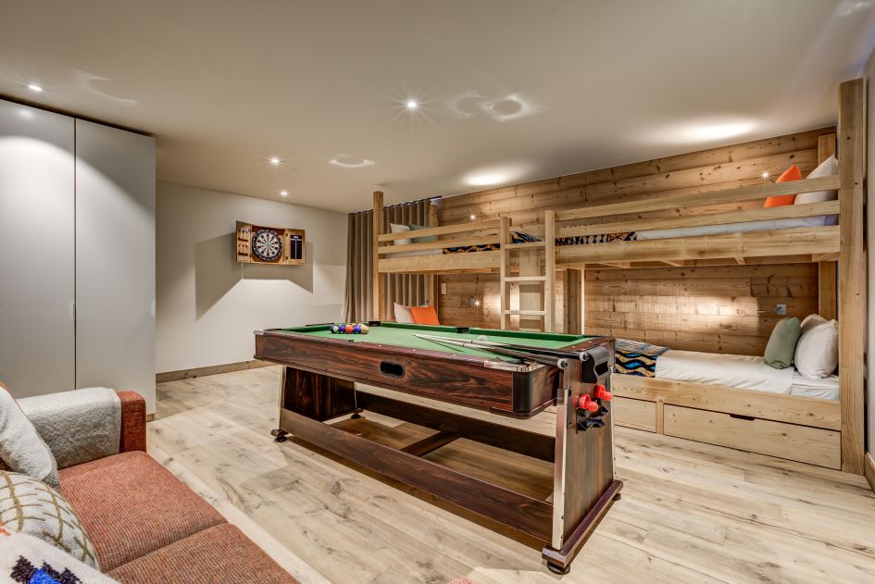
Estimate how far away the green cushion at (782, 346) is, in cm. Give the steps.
Endpoints: (789, 317), (775, 368)
Physical span: about 38.9 cm
Apparent span = sqrt((789 - 775)^2 + (368 - 317)^2) = 53 px
Focal length: about 410 px
Depth = focal length * physical span / apparent span = 410 * 38.9 / 53 = 300.9 cm
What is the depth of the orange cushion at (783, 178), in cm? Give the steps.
Endpoints: (796, 164), (774, 207)
Physical span: about 34.7 cm
Apparent span = sqrt((796 - 774)^2 + (207 - 164)^2) = 48 px
Depth = focal length * physical span / apparent span = 410 * 34.7 / 48 = 296.4 cm
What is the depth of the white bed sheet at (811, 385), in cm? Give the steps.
Endpoints: (791, 383), (839, 388)
Physical span: about 31.3 cm
Apparent span = sqrt((839 - 791)^2 + (388 - 383)^2) = 48 px
Depth = focal length * physical span / apparent span = 410 * 31.3 / 48 = 267.4 cm
